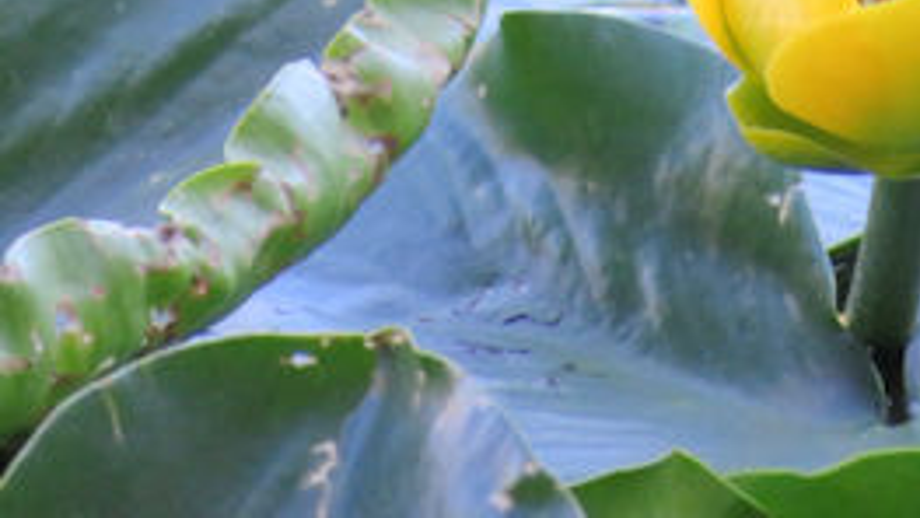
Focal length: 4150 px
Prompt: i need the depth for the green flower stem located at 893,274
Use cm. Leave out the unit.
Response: 59.7

